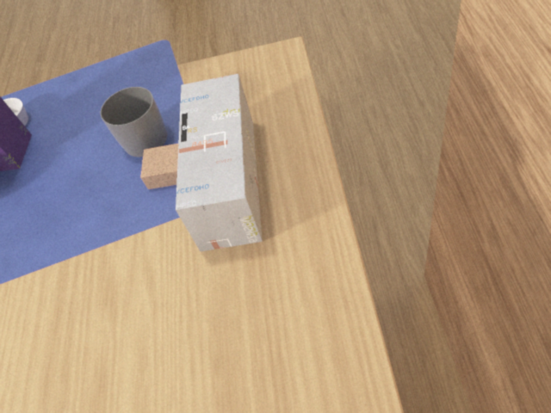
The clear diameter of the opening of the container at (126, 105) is 7.1cm.
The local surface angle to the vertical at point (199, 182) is 90°.
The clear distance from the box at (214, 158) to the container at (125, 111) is 4.6cm.
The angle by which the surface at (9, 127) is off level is 90°.
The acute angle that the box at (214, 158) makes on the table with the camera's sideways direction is 85°.
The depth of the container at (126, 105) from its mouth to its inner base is 6.2cm.
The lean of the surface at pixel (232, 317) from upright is 90°.
